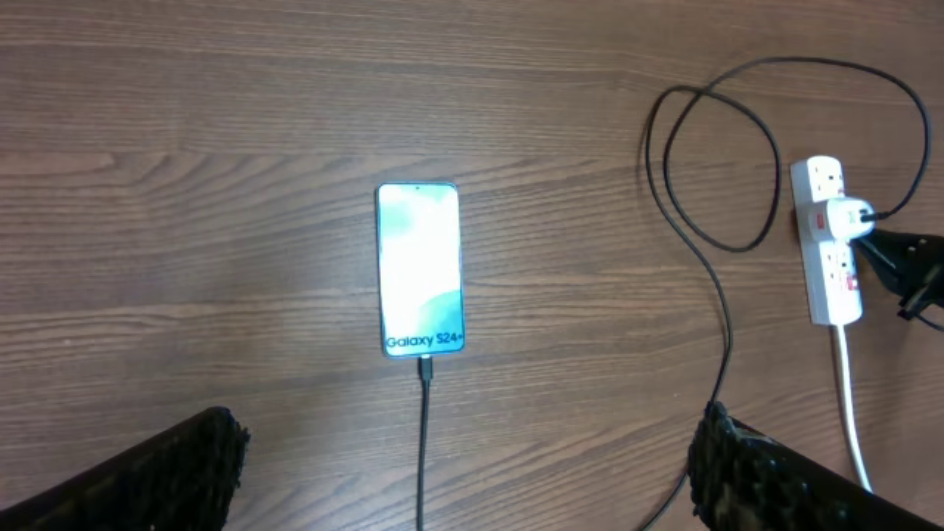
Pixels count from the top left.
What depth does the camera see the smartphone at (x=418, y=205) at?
The depth is 17.6 in.
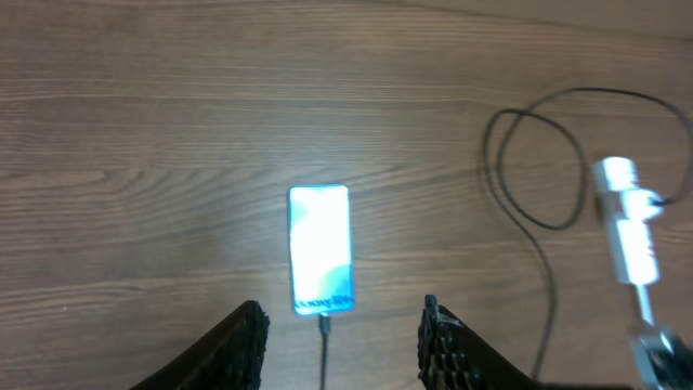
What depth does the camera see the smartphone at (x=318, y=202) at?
The depth is 17.7 in.
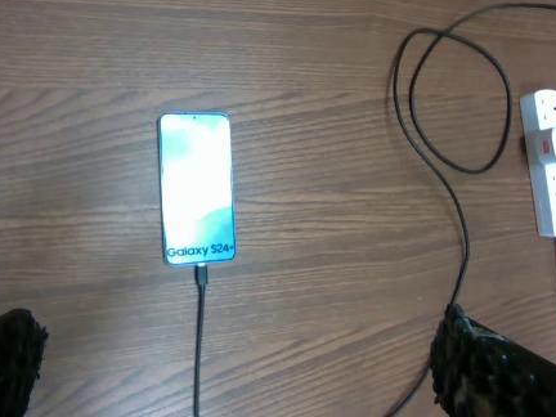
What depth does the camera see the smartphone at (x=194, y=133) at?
The depth is 17.6 in.
